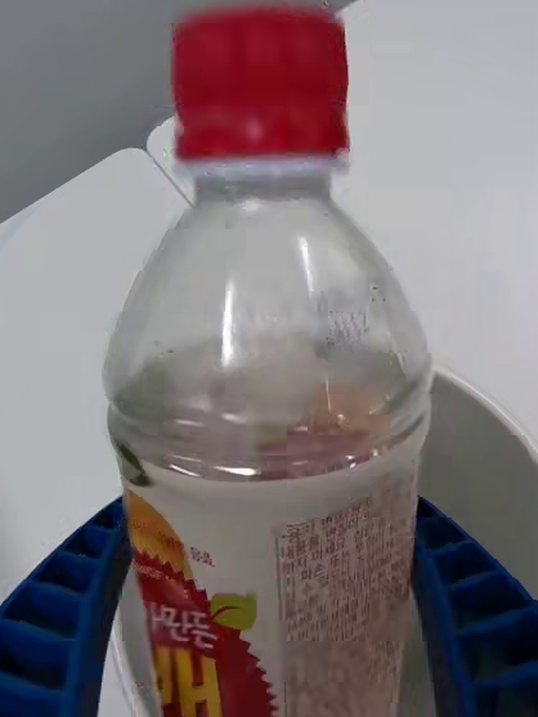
How far away does the surface at [99, 264] sit from the point where this was shot? Round it. Around 0.60m.
Determine the distance from the surface at [156, 9] to the surface at [93, 403]. Round it. Around 0.93m.
How far from the camera would you say the surface at [156, 9] is? Round it. Around 1.04m.
How distant is the surface at [453, 12] from the surface at [110, 142]? Round it. Around 0.79m.
Report the depth value at the surface at [110, 142]. Round it. Around 1.17m.
